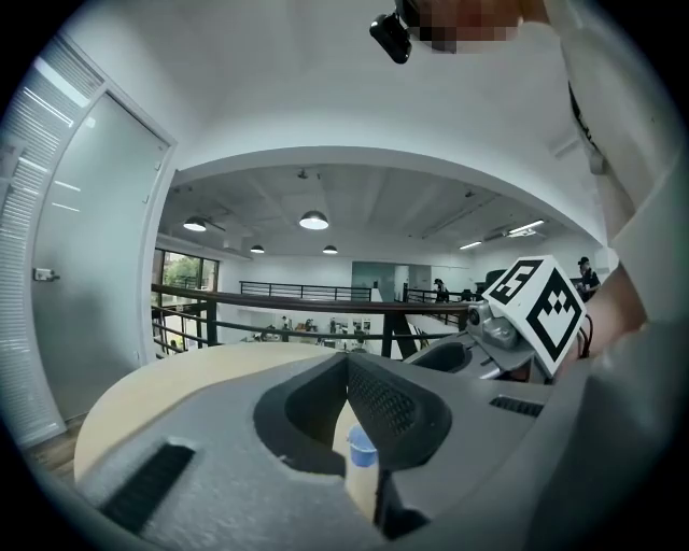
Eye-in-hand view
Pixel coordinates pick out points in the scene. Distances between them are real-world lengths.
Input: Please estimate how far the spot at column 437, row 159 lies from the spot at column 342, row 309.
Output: 1.41 metres.
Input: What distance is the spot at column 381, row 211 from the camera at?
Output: 5.04 metres.
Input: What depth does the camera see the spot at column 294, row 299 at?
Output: 1.09 metres.
